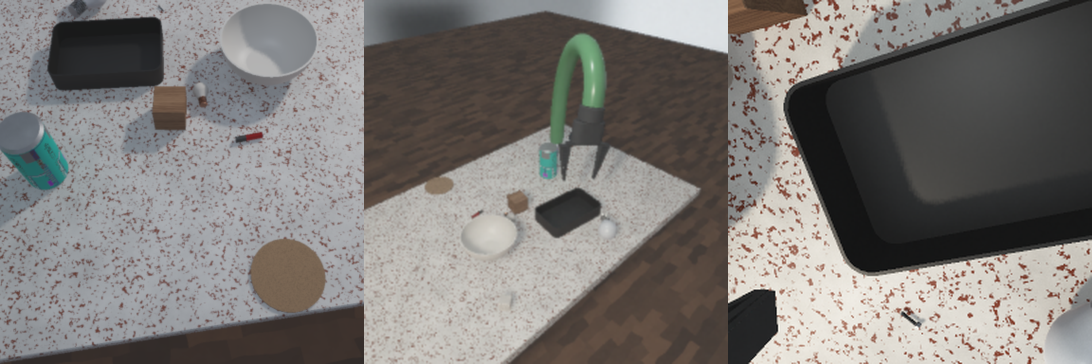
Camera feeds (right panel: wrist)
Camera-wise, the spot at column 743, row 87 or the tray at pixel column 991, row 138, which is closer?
The tray at pixel column 991, row 138.
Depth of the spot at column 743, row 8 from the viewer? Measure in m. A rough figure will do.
0.21 metres.
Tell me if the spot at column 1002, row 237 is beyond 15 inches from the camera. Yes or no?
No.
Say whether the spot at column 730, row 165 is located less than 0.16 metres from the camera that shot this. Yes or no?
No.
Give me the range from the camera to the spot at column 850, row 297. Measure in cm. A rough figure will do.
32 centimetres.
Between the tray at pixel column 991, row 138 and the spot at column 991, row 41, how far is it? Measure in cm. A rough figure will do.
6 centimetres.
